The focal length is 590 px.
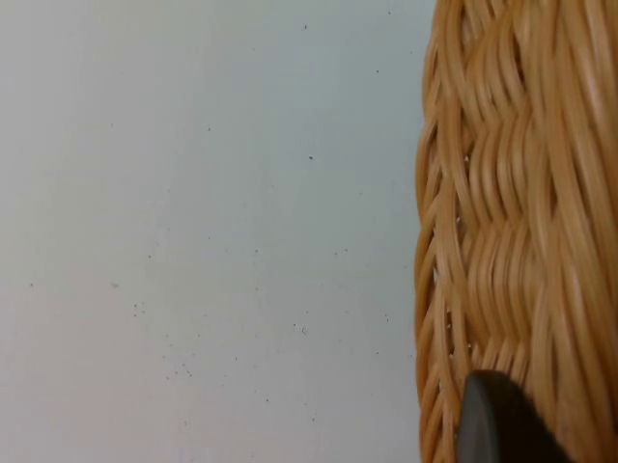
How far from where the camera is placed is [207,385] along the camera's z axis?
250mm

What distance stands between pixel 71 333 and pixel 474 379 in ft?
0.591

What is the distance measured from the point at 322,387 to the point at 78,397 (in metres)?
0.098

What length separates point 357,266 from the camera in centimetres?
25.4

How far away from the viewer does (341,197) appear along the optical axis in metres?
0.255

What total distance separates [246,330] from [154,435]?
0.188 ft

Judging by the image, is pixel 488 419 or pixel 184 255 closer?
pixel 488 419

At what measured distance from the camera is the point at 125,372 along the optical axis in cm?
24.8

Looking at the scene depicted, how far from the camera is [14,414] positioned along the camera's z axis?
226mm

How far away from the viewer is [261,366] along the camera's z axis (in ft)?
0.823

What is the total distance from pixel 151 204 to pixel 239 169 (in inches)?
1.64

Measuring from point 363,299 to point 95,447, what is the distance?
0.405ft

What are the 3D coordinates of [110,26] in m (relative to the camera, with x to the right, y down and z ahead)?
(-0.087, -0.093, 0.259)

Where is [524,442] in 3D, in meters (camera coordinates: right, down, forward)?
(0.031, 0.030, 0.088)

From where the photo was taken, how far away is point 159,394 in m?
0.251

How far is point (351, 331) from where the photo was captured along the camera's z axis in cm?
25.4

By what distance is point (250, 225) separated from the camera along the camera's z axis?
9.96 inches

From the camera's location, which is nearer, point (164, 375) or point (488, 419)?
point (488, 419)

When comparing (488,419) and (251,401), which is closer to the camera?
(488,419)

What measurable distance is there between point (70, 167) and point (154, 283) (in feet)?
0.195

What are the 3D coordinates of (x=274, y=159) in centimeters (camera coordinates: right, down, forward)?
(-1.6, -3.6, 25.5)
